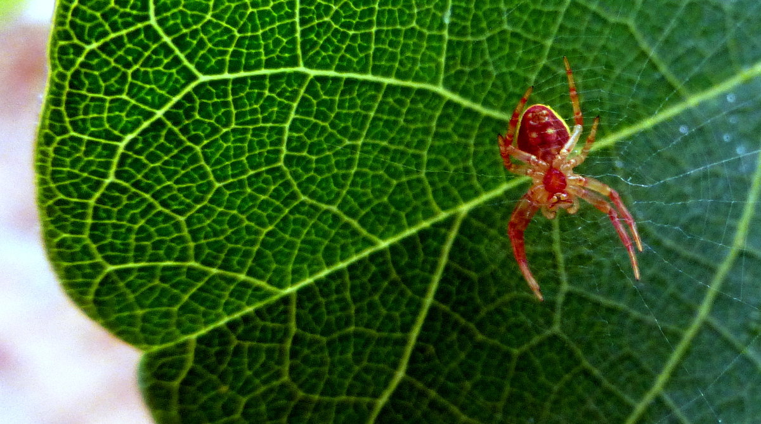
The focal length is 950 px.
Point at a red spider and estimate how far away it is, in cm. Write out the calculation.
Position in the image: (556, 174)
Opposite edges: (529, 87), (634, 276)
Span in the image = √((634 - 529)² + (276 - 87)²) = 216 px
Physical span ≈ 1.2 cm
Depth = focal length × physical span / span in the image = 950 × 1.2 / 216 = 5.3 cm
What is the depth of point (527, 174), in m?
0.053
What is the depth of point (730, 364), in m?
0.051
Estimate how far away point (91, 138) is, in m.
0.045
